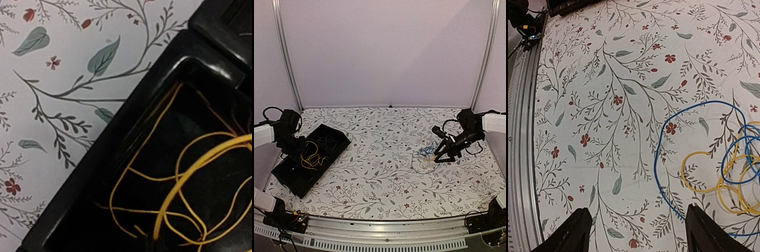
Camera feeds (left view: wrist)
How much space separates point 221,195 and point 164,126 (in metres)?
0.062

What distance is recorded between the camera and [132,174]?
171 mm

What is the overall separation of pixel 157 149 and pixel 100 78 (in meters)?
0.063

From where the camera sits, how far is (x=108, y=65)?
7.05 inches

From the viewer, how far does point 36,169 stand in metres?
0.188

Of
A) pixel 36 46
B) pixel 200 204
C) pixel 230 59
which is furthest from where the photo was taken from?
pixel 36 46

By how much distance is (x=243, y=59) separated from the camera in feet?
0.294

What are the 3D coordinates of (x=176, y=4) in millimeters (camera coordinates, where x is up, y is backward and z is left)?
(88, -171, -36)

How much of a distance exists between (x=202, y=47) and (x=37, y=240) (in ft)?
0.350

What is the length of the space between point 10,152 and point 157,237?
0.144m

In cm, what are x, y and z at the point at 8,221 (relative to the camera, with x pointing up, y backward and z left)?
(-7.9, -19.3, 10.0)

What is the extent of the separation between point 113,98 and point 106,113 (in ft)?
0.035

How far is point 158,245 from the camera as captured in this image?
84mm

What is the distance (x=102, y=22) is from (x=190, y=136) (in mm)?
103

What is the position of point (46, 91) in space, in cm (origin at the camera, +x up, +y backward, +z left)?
(2.5, -18.6, 5.9)

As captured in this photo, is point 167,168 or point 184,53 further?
point 167,168

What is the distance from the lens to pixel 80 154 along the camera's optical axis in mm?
182

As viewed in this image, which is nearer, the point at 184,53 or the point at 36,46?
the point at 184,53

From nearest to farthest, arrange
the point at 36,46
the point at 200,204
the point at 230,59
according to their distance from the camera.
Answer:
the point at 230,59 → the point at 200,204 → the point at 36,46

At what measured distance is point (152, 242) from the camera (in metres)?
0.088

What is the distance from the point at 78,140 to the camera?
0.183m

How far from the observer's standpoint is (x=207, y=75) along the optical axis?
96mm

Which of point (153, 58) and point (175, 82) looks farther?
point (153, 58)
